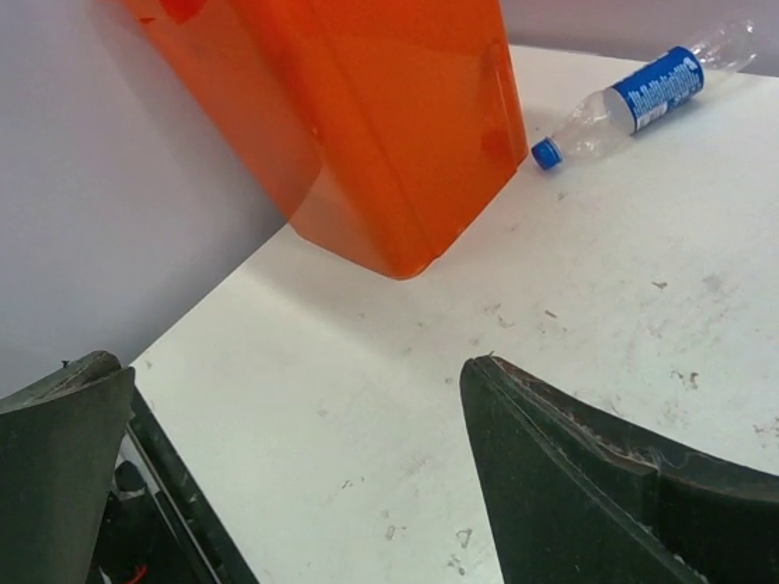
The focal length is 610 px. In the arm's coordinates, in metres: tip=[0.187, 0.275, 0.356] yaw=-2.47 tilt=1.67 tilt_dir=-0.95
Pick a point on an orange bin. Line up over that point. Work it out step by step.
Orange bin: pixel (337, 51)
Spot straight below the gripper: below the image
Gap right in the image ≈ -0.009 m
Gap up in the image ≈ 0.384 m
Image right, in the arm's axes = (cos(yaw), sin(yaw)) = (cos(-2.47), sin(-2.47)) = (-0.783, -0.622)
Image up, in the arm's axes = (-sin(yaw), cos(yaw)) = (0.622, -0.783)
Move = gap right × image right + gap up × image up = -0.009 × (-0.783, -0.622) + 0.384 × (0.622, -0.783) = (0.246, -0.295) m
New position = tip + move = (0.187, 0.275) + (0.246, -0.295) = (0.433, -0.020) m
Length of the move = √(0.246² + (-0.295)²) = 0.384 m
Lined up before the move (within 0.02 m)? 0.384 ≥ 0.02, so no
